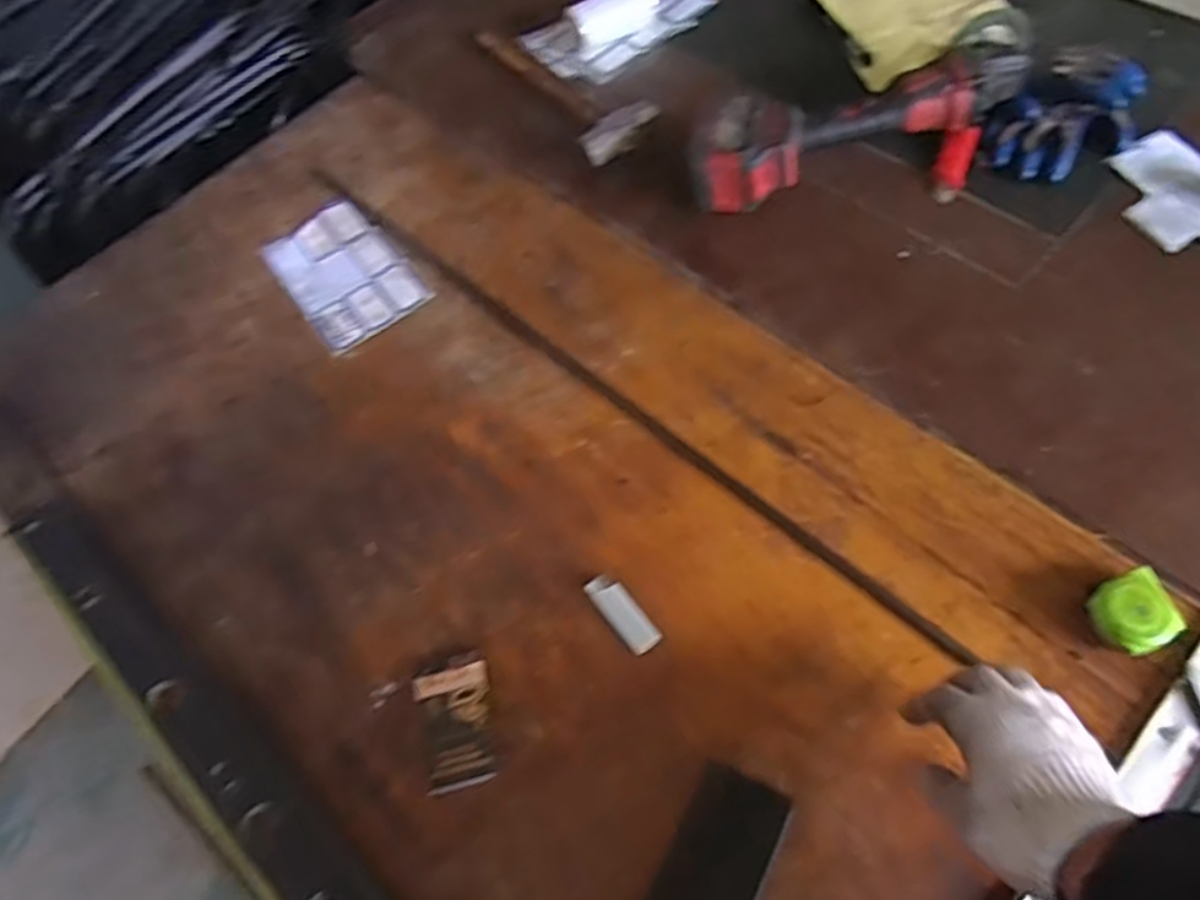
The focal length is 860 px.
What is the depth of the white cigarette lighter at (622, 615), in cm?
72.4
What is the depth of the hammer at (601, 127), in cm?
103.8
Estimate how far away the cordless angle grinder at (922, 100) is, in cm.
91.2
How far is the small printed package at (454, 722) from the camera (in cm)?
68.0
